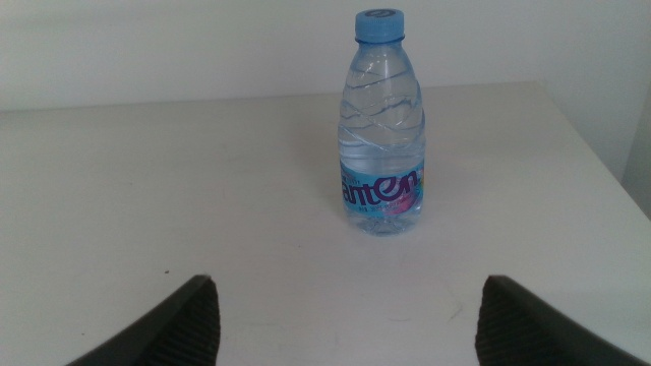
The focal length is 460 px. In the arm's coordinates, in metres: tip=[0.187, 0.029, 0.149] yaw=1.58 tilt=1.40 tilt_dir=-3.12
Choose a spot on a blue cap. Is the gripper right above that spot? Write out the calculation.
Blue cap: pixel (378, 21)
Spot straight below the gripper: below the picture
Offset right in the picture ≈ 0.029 m
Offset up in the picture ≈ 0.206 m
Picture right, in the arm's axes = (cos(yaw), sin(yaw)) = (cos(1.58), sin(1.58)) = (-0.009, 1.000)
Picture up, in the arm's axes = (-sin(yaw), cos(yaw)) = (-1.000, -0.009)
Move = offset right * picture right + offset up * picture up = 0.029 * (-0.009, 1.000) + 0.206 * (-1.000, -0.009) = (-0.206, 0.027) m
Target = tip + move = (0.187, 0.029) + (-0.206, 0.027) = (-0.019, 0.056) m
Length of the move = sqrt((-0.206)^2 + 0.027^2) = 0.208 m
Lined up (within 0.02 m)? 0.208 >= 0.02, so no
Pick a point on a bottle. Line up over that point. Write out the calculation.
Bottle: pixel (380, 110)
Spot straight below the gripper: below the picture
Offset right in the picture ≈ 0.028 m
Offset up in the picture ≈ 0.203 m
Picture right, in the arm's axes = (cos(yaw), sin(yaw)) = (cos(1.58), sin(1.58)) = (-0.009, 1.000)
Picture up, in the arm's axes = (-sin(yaw), cos(yaw)) = (-1.000, -0.009)
Move = offset right * picture right + offset up * picture up = 0.028 * (-0.009, 1.000) + 0.203 * (-1.000, -0.009) = (-0.203, 0.026) m
Target = tip + move = (0.187, 0.029) + (-0.203, 0.026) = (-0.016, 0.055) m
Length of the move = sqrt((-0.203)^2 + 0.026^2) = 0.205 m
Already lined up (within 0.02 m)? 0.205 >= 0.02, so no
